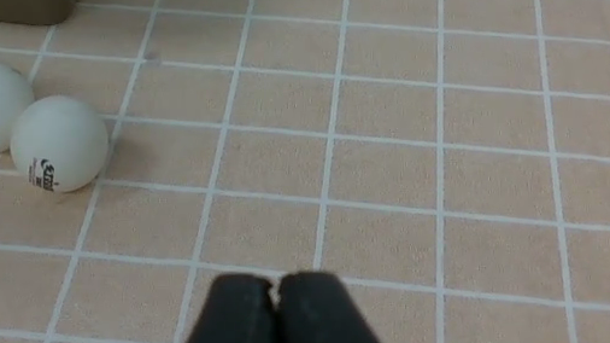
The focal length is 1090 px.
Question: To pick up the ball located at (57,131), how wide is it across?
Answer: Roughly 3.9 centimeters

